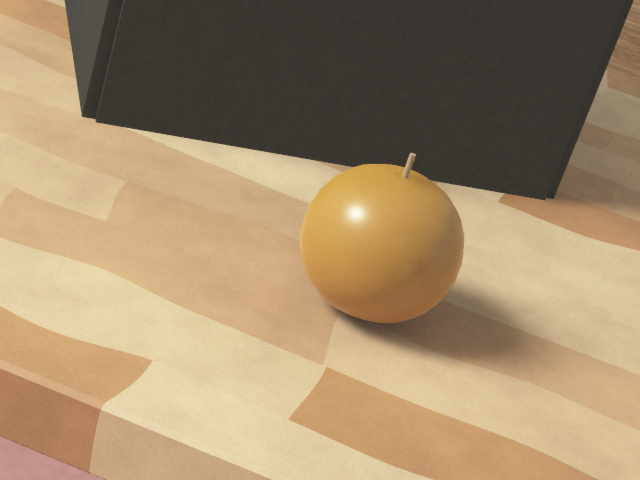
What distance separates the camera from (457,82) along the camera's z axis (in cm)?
70.5

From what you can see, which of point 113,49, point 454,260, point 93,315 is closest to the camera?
point 93,315

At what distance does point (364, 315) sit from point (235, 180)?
0.13m

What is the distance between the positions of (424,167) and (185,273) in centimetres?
19.1

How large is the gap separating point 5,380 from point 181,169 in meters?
0.19

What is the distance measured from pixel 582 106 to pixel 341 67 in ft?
0.42

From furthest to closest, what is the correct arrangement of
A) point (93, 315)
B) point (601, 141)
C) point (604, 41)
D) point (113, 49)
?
point (601, 141) > point (604, 41) > point (113, 49) > point (93, 315)

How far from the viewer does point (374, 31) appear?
0.68 m

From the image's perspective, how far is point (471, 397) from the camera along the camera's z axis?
1.817ft

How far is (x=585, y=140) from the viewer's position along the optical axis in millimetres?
851

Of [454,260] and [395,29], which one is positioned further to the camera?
[395,29]

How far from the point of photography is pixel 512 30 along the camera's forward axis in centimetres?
69.7

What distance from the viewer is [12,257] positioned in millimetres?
548

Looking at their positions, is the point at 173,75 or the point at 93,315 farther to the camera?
the point at 173,75

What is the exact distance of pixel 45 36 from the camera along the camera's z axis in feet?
2.47

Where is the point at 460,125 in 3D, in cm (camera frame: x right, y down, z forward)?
(7.0, -5.7, 71.8)

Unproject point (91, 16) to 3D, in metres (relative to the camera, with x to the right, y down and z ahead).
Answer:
(-0.111, -0.108, 0.696)

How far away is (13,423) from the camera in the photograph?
1.619ft

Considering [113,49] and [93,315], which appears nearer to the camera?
[93,315]

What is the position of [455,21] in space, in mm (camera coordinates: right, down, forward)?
(65, -105, 688)

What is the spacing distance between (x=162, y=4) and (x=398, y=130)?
13.6 centimetres

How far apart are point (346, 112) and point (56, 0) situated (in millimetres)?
204

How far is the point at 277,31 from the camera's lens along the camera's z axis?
0.67 meters
